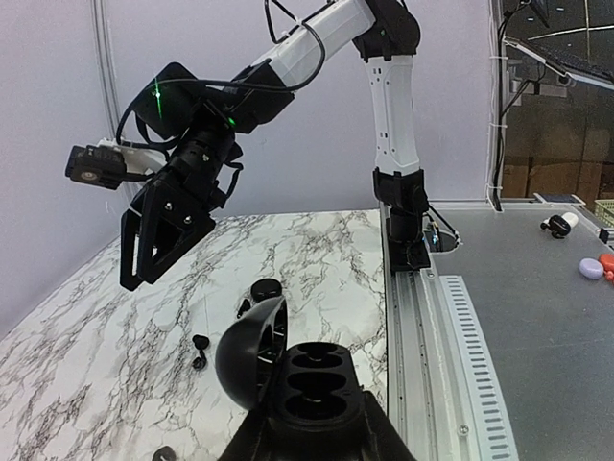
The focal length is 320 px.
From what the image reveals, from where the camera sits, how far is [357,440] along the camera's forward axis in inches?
2.72

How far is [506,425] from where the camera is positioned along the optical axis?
0.25 m

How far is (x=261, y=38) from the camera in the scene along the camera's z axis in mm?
662

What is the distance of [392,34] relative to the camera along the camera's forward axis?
1.240 feet

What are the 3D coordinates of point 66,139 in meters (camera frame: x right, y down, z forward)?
(-0.625, -0.247, 0.633)

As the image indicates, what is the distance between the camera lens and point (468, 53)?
59.2cm

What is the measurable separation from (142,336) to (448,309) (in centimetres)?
45.2

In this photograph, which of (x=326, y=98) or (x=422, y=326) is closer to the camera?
(x=422, y=326)

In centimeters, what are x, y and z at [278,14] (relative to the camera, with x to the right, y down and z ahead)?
(-8.0, -51.5, 62.9)

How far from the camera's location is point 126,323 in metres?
0.46

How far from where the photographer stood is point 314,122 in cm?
73.9

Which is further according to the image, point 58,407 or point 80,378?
point 80,378

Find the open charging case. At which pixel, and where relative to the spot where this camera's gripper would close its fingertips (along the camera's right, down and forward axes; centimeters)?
(312, 379), offset (-0.1, -1.1, -0.2)

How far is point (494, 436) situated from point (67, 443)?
0.47 metres

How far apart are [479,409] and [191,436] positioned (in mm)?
302

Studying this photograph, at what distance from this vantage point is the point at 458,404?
0.935 ft

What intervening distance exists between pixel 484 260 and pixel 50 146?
38.36 inches

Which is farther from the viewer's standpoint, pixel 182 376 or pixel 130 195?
pixel 130 195
